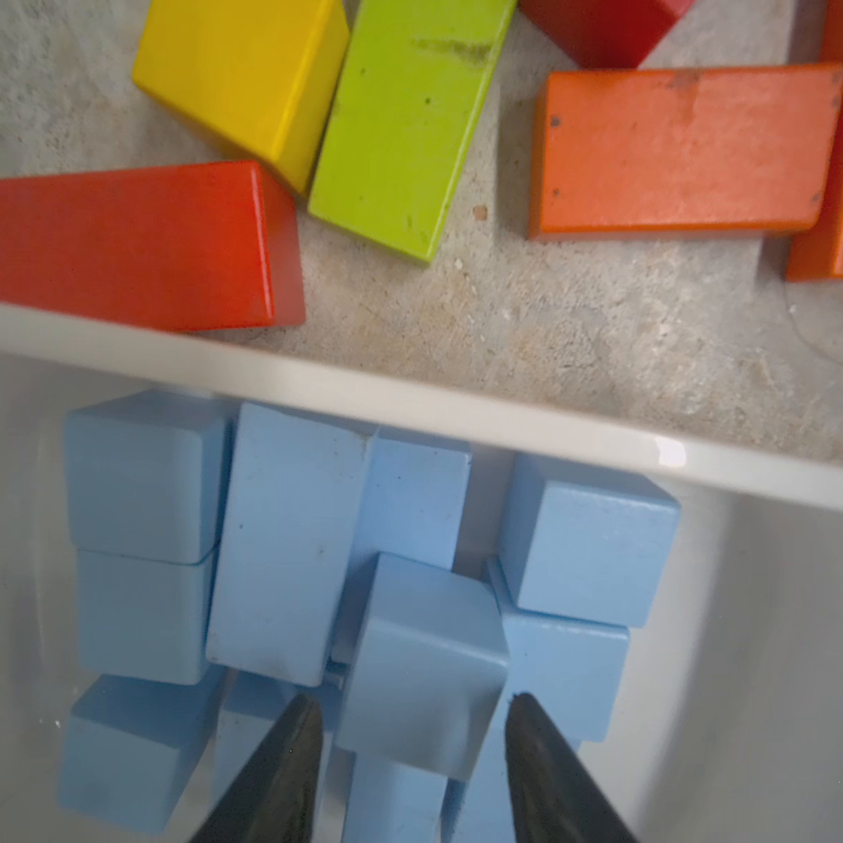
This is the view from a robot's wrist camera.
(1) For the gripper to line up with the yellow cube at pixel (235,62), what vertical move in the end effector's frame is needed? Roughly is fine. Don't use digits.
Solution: up by one hundred nine millimetres
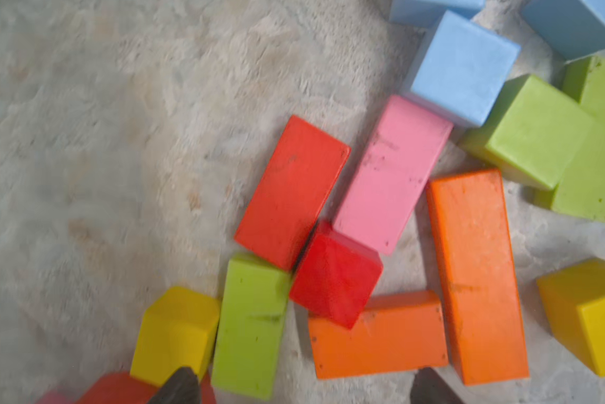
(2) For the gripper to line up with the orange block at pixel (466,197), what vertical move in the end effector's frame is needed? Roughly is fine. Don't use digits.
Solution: up by fifteen millimetres
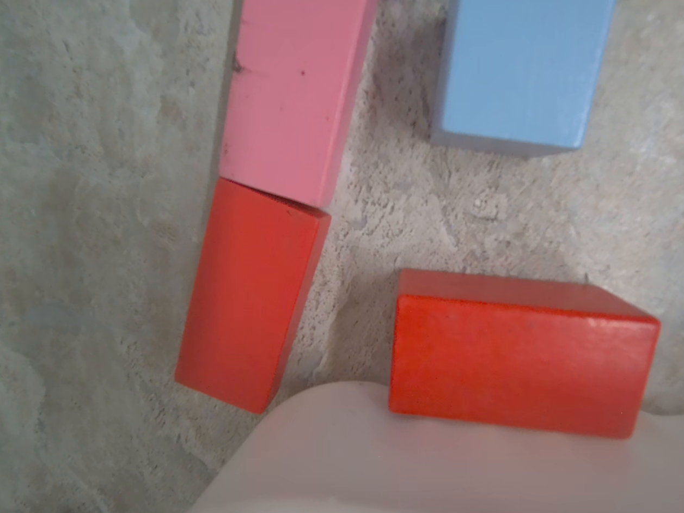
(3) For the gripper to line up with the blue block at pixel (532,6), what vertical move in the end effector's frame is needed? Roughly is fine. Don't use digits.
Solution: up by one hundred millimetres
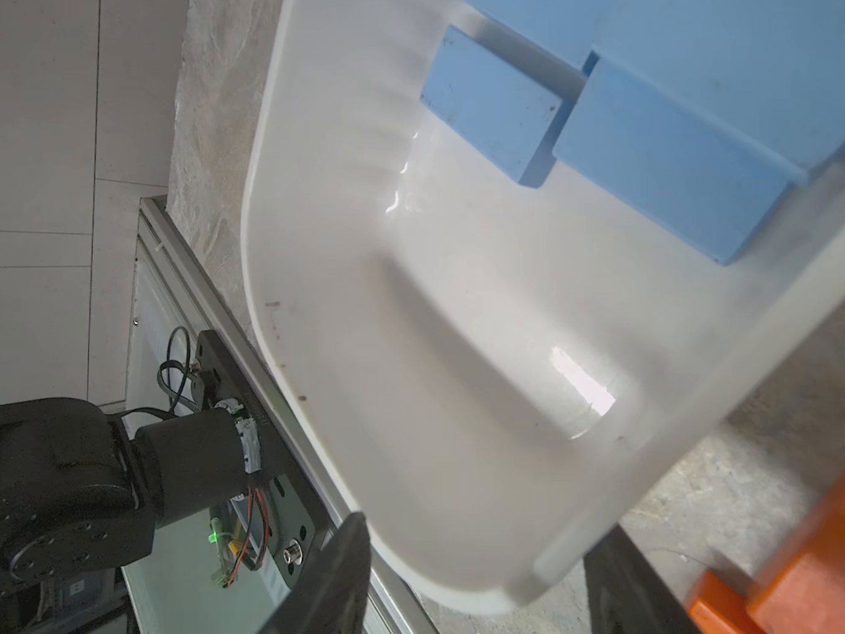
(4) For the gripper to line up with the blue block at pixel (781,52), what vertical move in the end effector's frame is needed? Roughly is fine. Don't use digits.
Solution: up by ninety-one millimetres
